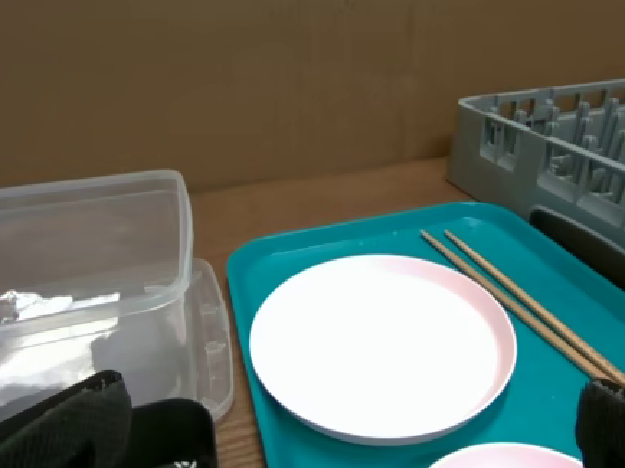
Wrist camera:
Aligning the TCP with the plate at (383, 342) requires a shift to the right.
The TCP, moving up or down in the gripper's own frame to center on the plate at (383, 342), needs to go 15.4 cm down.
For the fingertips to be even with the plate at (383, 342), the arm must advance 20.6 cm.
